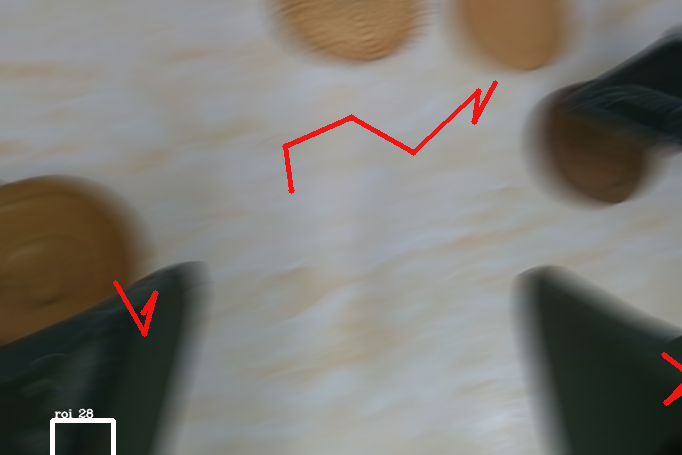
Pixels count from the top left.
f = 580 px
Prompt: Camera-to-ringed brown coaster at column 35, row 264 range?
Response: 327 mm.

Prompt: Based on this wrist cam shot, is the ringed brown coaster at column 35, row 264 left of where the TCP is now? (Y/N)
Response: Y.

